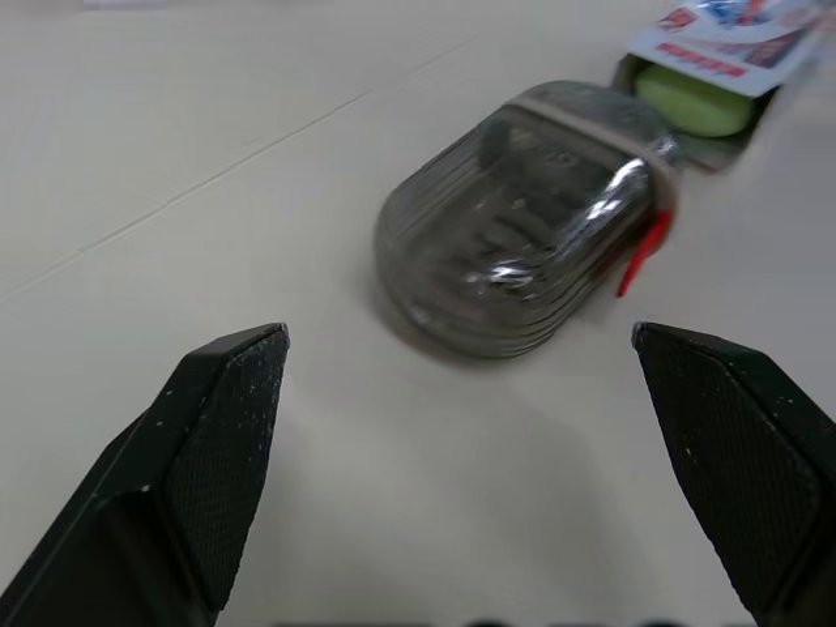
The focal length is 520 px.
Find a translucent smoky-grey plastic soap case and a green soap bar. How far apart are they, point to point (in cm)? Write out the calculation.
Translucent smoky-grey plastic soap case: at (498, 238), depth ≈ 14.0 cm
Green soap bar: at (700, 110), depth ≈ 21.6 cm
Difference across the image ≈ 11.8 cm
Depth difference = 21.6 − 14.0 = 7.6 cm
Total distance = √(difference across the image² + depth difference²) = √(11.8² + 7.6²) = 14.0 cm
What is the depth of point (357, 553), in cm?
11.1
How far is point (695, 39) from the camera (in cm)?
21.5
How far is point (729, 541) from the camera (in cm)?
7.2
